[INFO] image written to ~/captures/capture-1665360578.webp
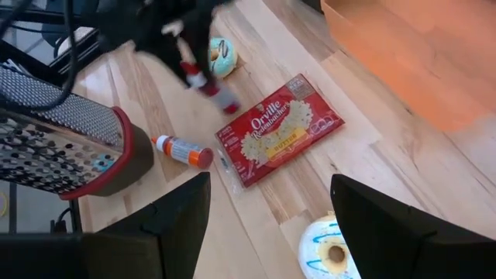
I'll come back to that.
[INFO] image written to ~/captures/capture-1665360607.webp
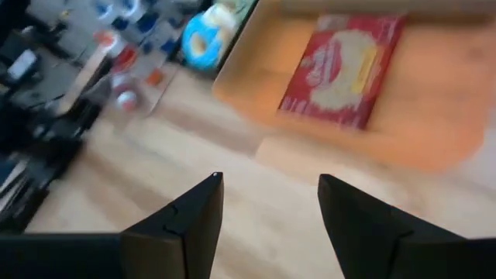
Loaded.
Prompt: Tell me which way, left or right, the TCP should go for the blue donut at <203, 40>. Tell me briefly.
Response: Confirmed: left.

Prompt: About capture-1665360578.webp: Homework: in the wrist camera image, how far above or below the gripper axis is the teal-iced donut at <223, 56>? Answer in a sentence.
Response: Move 40 mm up.

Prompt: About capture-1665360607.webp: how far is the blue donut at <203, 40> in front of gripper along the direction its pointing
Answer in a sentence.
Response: It's 282 mm.

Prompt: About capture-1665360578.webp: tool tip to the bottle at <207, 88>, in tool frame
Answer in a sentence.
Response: The bottle at <207, 88> is 64 mm left, 3 mm up and 244 mm forward.

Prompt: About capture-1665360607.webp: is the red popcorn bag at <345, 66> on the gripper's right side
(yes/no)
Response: Yes

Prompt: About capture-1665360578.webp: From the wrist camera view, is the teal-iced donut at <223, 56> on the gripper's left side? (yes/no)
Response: Yes

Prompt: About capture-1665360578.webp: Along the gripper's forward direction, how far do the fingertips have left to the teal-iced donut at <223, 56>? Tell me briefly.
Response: Something like 357 mm.

